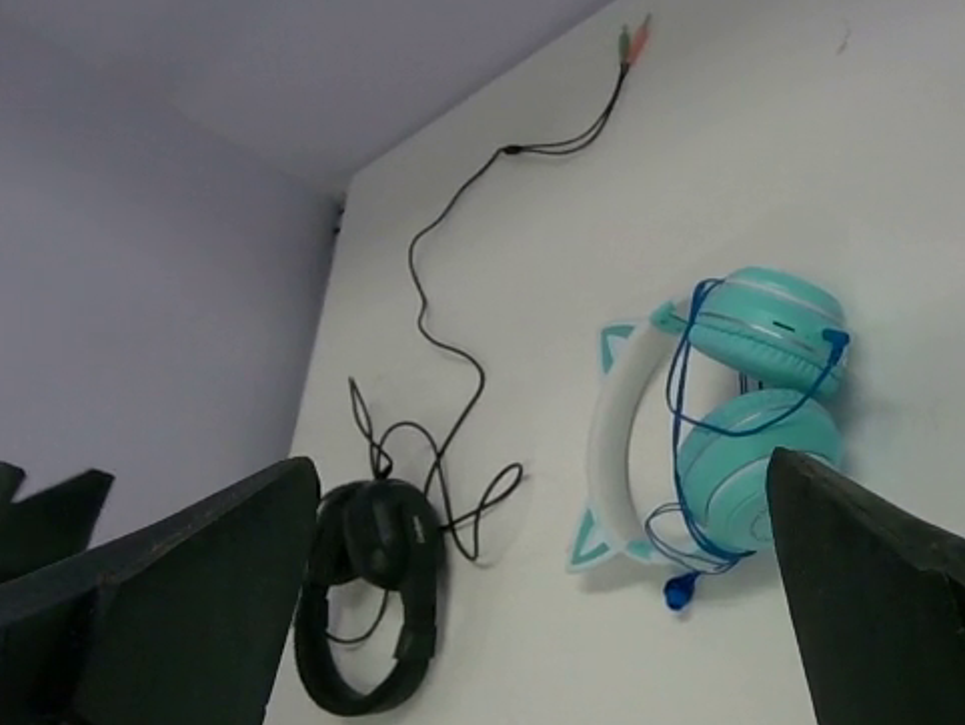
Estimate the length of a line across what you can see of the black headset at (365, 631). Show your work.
Real size ≈ 17.3 cm
Endpoints: (357, 715), (380, 480)
Size in pixels = √((380 − 357)² + (715 − 480)²) = 236 px
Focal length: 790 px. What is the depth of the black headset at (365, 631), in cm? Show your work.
Depth = focal length × real size ÷ size in pixels = 790 × 17.3 ÷ 236 = 57.9 cm
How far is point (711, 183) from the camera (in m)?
0.557
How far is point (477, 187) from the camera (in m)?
0.779
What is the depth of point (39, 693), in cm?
7.2
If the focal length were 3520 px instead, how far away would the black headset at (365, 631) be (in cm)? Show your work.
Depth = focal length × real size ÷ size in pixels = 3520 × 17.3 ÷ 236 = 258.0 cm
